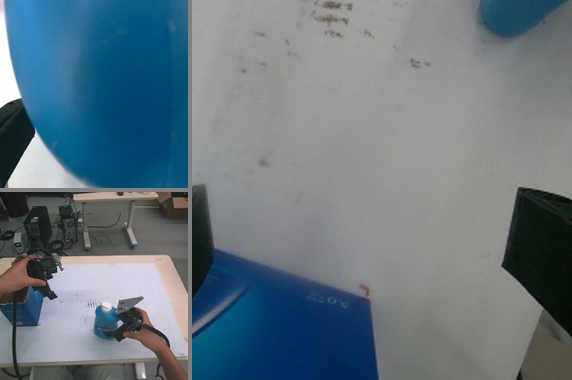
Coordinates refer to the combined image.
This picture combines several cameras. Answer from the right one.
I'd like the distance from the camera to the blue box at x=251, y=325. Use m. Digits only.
0.189
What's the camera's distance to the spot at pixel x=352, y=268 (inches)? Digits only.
11.2
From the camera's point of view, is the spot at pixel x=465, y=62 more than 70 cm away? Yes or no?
No.
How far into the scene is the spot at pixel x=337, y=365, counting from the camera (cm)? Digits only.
18.4
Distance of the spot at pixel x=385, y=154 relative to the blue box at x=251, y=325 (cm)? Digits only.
16.1
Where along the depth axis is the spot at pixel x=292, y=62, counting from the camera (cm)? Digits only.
26.6
